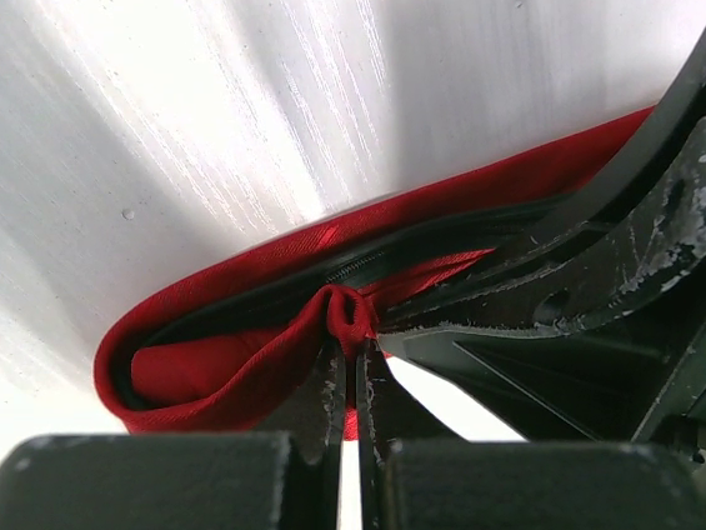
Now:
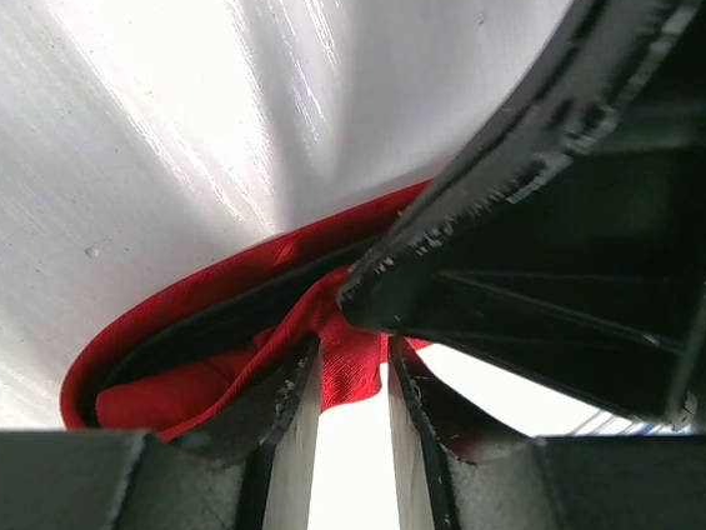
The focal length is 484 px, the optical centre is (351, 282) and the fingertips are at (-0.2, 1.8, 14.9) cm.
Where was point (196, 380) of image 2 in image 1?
[224, 352]
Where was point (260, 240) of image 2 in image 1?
[299, 226]
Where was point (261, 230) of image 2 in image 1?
[293, 215]
